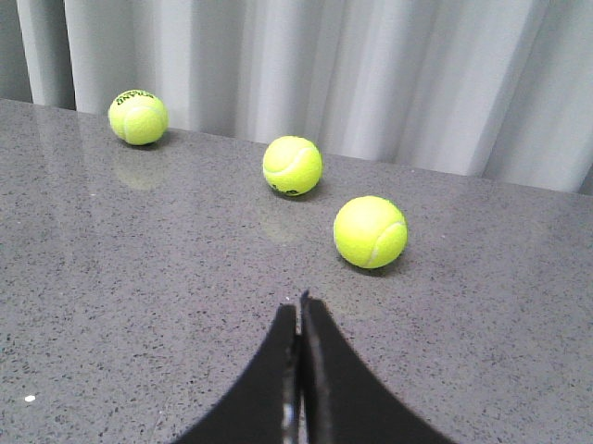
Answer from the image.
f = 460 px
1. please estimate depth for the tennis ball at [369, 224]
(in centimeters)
40 cm.
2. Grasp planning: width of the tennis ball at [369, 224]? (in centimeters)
7 cm.
